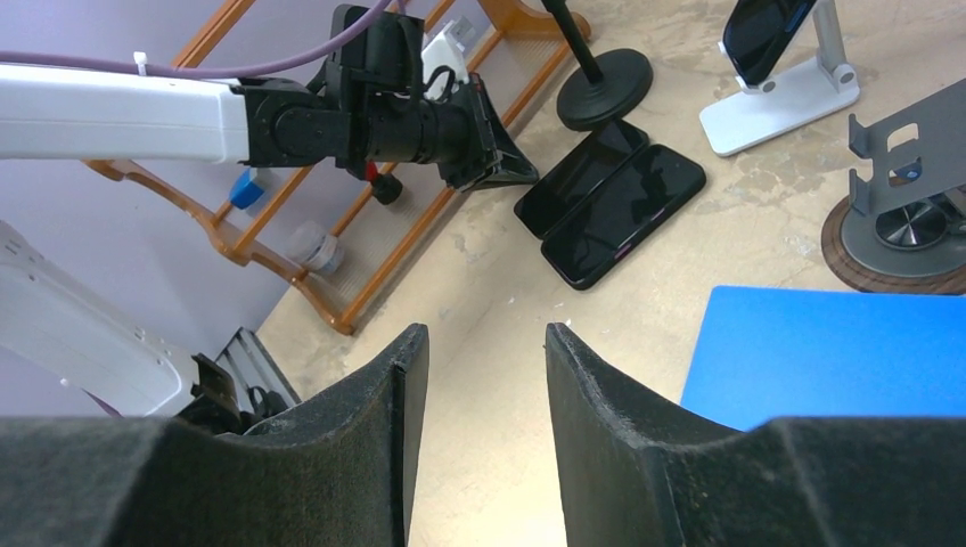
If the black glossy smartphone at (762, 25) slid straight toward the gripper, which way would it move across this image, left or right?
left

Suppose the picture is shown in a mirror. Does the black glossy smartphone then appear on the left?
yes

